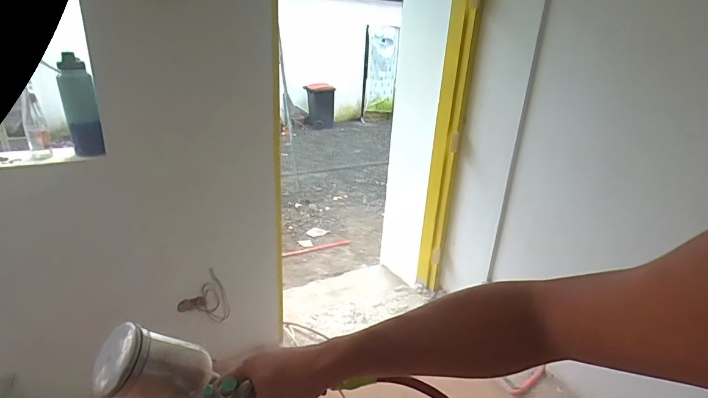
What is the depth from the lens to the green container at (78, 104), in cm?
119.1
